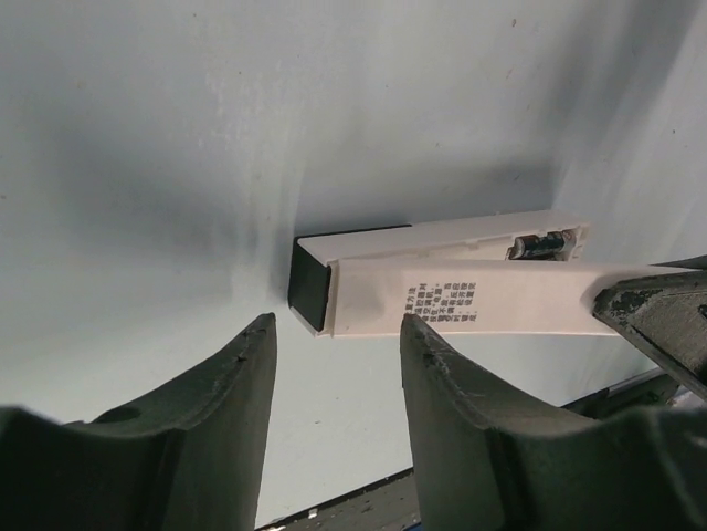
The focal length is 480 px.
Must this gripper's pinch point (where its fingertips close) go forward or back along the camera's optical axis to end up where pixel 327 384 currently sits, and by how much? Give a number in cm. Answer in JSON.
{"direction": "forward", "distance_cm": 5.8}

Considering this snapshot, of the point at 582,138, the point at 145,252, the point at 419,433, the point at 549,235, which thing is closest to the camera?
the point at 419,433

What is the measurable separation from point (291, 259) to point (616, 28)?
0.180 meters

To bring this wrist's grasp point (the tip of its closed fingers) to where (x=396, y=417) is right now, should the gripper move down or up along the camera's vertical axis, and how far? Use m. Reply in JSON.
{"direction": "down", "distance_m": 0.060}

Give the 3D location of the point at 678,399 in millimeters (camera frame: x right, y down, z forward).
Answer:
(349, 144, 513)

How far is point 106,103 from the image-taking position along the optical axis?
11.4 centimetres

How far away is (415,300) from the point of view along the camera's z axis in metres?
0.158

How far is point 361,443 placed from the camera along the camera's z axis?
242 millimetres

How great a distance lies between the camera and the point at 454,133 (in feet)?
0.605

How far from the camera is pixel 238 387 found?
9.4 cm

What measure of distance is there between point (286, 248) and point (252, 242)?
0.013 m

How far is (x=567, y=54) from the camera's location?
20.2 cm

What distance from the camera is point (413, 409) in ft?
0.393

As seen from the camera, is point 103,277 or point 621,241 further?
point 621,241

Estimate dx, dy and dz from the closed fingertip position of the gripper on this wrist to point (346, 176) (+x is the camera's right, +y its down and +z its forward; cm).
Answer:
(0.2, -5.0, 1.5)

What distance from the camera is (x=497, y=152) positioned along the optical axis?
0.203 meters

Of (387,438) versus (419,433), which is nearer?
(419,433)

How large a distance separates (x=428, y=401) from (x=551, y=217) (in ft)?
0.516

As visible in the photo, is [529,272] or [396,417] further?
[396,417]

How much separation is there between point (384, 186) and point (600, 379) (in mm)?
330

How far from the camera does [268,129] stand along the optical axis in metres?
0.141

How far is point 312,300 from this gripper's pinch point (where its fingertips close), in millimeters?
15

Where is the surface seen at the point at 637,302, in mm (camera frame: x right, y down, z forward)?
(102, 13, 171)

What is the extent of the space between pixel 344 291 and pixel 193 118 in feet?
0.218

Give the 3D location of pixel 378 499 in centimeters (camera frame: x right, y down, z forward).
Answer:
(1.4, 13.5, 27.4)

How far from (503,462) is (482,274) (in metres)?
0.110

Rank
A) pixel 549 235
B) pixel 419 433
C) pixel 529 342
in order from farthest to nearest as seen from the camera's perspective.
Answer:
1. pixel 529 342
2. pixel 549 235
3. pixel 419 433
